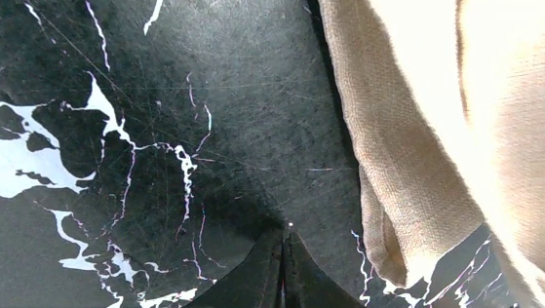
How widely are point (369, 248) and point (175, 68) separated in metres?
0.115

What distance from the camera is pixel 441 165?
12.9 cm

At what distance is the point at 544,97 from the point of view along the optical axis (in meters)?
0.122

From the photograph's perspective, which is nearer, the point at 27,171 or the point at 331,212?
the point at 27,171

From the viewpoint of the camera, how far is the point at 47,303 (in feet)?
0.398

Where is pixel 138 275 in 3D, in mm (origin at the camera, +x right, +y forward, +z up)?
(-42, 131, -38)

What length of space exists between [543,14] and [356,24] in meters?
0.056

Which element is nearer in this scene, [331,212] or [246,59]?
[246,59]

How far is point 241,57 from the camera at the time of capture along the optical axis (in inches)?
4.00

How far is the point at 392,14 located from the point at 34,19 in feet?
0.249

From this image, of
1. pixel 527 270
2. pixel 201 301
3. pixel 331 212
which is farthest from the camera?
pixel 331 212

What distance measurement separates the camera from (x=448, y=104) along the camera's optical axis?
125 millimetres

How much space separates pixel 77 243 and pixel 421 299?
0.698 ft

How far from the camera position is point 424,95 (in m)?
0.116

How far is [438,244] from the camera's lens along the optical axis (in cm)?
14.6

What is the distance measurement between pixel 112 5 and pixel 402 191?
0.097 metres

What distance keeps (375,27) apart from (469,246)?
0.177 m

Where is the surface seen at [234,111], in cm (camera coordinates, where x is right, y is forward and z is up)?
(-1.0, 11.0, 1.1)

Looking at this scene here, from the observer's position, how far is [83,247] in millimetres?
115

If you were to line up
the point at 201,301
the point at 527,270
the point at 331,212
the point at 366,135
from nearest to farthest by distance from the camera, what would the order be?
the point at 201,301 < the point at 527,270 < the point at 366,135 < the point at 331,212

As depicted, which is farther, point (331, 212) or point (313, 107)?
point (331, 212)

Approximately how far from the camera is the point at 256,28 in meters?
0.099

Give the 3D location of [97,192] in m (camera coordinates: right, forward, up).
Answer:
(-0.044, 0.106, -0.010)
